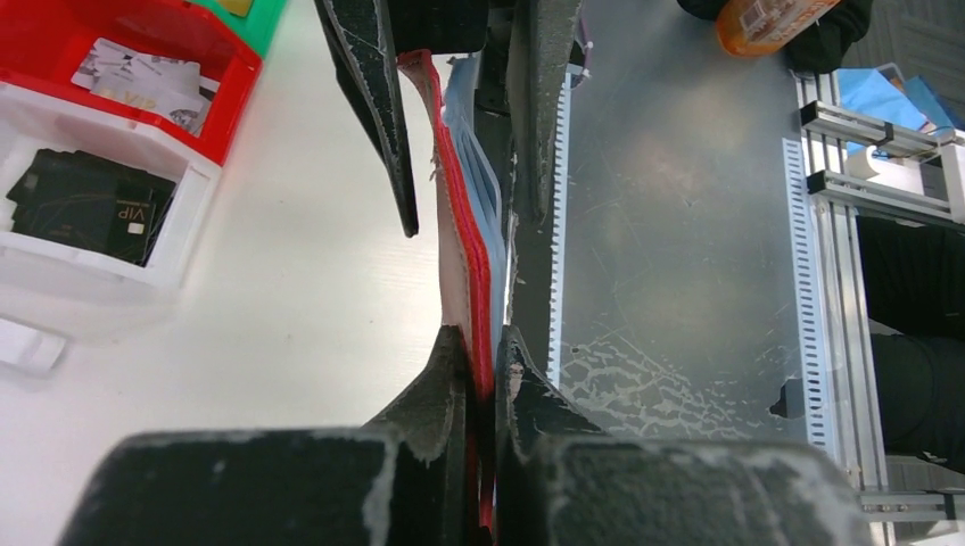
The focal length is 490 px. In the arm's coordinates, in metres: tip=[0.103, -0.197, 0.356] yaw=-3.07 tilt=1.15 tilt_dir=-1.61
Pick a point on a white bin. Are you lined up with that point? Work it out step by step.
White bin: at (68, 284)
Spot straight below the gripper: (397, 383)
Offset right in the image ≈ -0.282 m
Offset up in the image ≈ 0.079 m
Image right, in the arm's axes = (cos(yaw), sin(yaw)) = (cos(-3.07), sin(-3.07)) = (-0.997, -0.072)
Image up, in the arm's axes = (-sin(yaw), cos(yaw)) = (0.072, -0.997)
Move = offset right · image right + offset up · image up = -0.282 · (-0.997, -0.072) + 0.079 · (0.072, -0.997) = (0.287, -0.058) m
New position = tip + move = (0.103, -0.197) + (0.287, -0.058) = (0.390, -0.255) m
Distance to move = √(0.287² + (-0.058)²) = 0.293 m
Lined up (within 0.02 m)? 0.293 ≥ 0.02, so no
